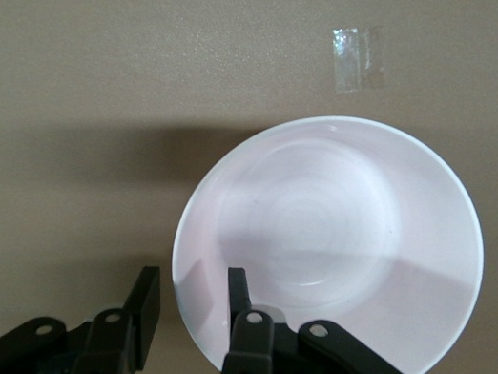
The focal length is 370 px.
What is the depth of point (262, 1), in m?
0.173
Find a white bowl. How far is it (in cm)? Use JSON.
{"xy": [349, 223], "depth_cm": 18.6}
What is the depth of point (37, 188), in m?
0.187
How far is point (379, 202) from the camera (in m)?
0.182
